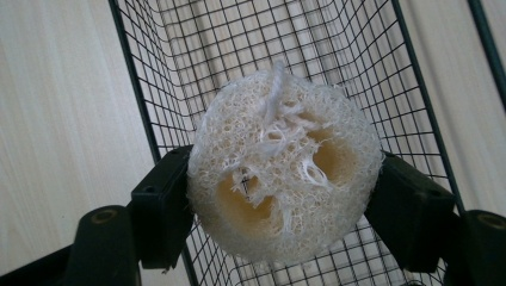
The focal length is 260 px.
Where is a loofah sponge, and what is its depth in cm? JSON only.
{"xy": [287, 157], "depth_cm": 6.6}
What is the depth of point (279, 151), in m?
0.065
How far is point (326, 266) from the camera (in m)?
0.211
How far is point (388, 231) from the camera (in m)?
0.075
